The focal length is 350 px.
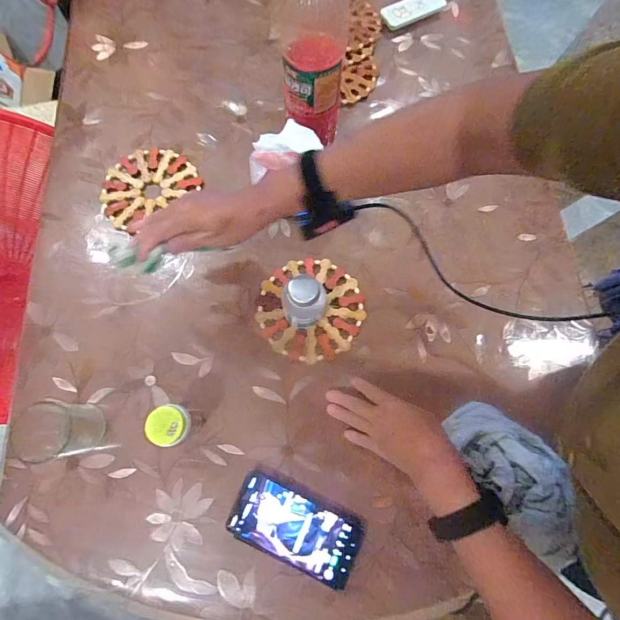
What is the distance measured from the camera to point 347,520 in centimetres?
45.2

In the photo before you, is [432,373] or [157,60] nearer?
[432,373]

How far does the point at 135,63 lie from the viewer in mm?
675

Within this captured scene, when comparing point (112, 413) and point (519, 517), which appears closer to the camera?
point (519, 517)

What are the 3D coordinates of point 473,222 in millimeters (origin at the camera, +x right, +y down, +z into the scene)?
(275, -147, 587)

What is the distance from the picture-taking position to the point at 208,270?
1.809 ft

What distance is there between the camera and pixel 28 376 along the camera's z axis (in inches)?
19.72

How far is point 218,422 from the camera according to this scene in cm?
49.5

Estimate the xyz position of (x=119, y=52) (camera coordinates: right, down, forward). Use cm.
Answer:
(-37.1, -50.2, 68.2)

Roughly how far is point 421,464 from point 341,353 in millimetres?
190

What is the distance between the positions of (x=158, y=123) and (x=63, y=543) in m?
0.663

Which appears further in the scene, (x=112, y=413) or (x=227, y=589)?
(x=112, y=413)

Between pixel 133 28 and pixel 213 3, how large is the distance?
0.172 meters

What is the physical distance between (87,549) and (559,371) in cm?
68.6

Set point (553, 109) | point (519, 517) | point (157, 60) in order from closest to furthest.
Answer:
point (553, 109) < point (519, 517) < point (157, 60)

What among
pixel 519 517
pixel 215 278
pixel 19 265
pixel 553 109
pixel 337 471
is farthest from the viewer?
pixel 19 265

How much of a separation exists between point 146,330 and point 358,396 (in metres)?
0.329

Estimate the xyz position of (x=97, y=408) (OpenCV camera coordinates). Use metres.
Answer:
(-0.298, 0.138, 0.491)

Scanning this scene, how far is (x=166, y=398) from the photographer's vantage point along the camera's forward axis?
49.8 cm

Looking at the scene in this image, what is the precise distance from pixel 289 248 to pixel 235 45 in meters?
0.467

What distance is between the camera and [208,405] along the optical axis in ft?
1.640

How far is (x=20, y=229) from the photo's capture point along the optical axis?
0.801 m

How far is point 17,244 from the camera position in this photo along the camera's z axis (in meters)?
0.803
